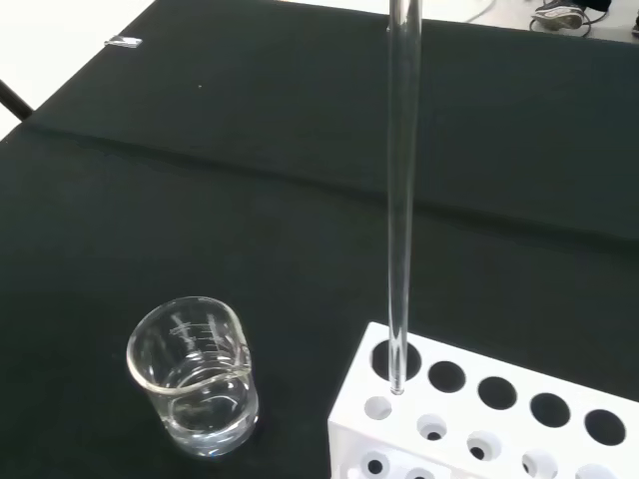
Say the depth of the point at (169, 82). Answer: 0.747 m
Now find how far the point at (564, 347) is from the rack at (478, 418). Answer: 0.162 m
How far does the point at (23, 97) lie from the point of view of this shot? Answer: 0.740 m
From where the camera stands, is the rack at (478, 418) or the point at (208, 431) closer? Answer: The rack at (478, 418)
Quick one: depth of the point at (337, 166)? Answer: 0.623 m
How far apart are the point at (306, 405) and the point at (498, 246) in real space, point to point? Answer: 0.223 m
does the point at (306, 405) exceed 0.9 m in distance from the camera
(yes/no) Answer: No
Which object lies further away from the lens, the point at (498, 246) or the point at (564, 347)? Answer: The point at (498, 246)
